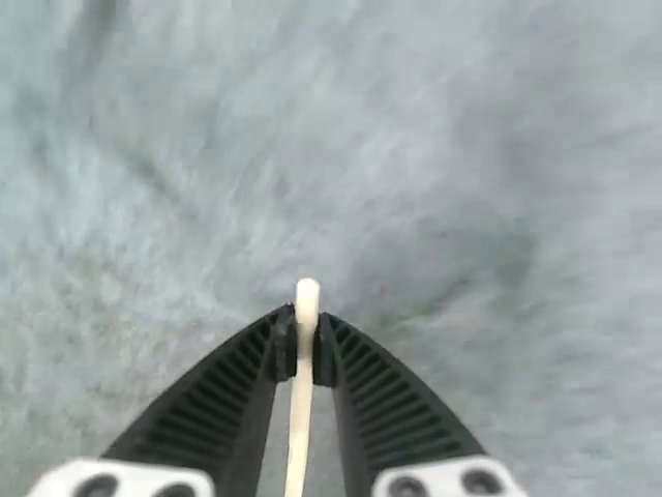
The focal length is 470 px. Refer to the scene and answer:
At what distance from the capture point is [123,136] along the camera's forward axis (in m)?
0.18

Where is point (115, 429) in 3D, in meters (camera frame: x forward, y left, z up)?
(0.185, 0.083, -0.073)

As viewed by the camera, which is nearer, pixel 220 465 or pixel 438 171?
pixel 220 465

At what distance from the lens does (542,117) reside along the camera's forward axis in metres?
0.21

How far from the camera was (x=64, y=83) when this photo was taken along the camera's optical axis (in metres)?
0.17

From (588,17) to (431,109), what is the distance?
0.285 feet

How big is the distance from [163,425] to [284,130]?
130 millimetres

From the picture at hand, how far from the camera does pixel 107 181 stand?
177 mm

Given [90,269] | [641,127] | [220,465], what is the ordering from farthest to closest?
[641,127], [90,269], [220,465]

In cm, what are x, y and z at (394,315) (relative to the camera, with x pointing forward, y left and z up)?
(20.4, -3.0, -3.1)

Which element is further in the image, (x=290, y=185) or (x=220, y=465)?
(x=290, y=185)

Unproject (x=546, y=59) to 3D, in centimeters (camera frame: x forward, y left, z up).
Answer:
(21.0, -9.8, 8.2)

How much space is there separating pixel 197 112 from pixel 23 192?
69 mm

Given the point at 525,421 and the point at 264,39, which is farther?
the point at 525,421

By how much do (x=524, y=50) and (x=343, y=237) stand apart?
0.12m

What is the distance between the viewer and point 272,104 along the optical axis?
0.19 metres

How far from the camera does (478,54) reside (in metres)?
0.20

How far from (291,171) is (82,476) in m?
0.14

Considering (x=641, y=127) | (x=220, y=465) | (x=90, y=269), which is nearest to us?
(x=220, y=465)

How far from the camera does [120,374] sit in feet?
0.60

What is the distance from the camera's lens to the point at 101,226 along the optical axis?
0.18 meters

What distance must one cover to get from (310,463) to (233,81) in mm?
160

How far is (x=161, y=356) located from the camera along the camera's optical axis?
18.6 centimetres
